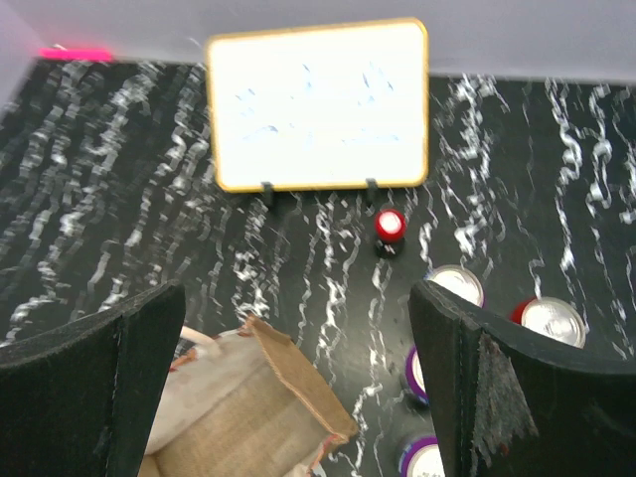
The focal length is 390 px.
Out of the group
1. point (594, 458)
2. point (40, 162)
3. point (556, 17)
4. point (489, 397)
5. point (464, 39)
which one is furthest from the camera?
point (40, 162)

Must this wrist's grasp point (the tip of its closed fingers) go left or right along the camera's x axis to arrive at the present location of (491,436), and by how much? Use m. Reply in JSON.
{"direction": "right", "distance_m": 0.046}

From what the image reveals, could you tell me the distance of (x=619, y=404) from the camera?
52 millimetres

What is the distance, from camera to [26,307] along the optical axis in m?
0.57

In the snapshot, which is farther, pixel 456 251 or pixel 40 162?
pixel 40 162

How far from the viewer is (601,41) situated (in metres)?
0.54

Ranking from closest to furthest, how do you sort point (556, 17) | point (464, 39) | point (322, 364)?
point (322, 364), point (556, 17), point (464, 39)

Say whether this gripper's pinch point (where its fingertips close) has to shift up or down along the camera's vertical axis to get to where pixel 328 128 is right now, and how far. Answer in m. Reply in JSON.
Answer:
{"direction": "up", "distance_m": 0.172}

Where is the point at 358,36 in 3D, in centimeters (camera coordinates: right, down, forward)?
(5.2, -26.9, 50.7)

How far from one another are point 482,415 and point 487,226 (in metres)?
0.47

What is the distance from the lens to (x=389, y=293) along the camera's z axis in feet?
1.65

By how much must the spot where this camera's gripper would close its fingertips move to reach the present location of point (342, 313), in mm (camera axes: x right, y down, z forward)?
(38, 75, 353)

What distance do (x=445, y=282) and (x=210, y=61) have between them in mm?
428

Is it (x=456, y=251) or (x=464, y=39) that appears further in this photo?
(x=464, y=39)

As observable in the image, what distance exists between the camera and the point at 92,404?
0.09m

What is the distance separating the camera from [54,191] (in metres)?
0.65

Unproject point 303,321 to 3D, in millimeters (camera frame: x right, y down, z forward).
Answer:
(-20, 102, 505)

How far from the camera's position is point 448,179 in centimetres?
55.6

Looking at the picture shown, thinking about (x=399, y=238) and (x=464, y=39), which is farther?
(x=464, y=39)

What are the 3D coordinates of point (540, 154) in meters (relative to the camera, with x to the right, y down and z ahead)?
(0.315, -0.125, 0.551)

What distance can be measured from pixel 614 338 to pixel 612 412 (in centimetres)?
50.2

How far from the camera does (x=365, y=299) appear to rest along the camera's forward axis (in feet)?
1.66

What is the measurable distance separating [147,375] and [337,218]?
0.46m

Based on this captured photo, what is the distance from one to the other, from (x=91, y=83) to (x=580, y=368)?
0.89m

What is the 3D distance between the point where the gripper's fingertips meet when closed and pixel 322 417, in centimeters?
21.4

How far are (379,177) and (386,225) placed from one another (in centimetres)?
10.2

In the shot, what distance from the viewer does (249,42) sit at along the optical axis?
525mm
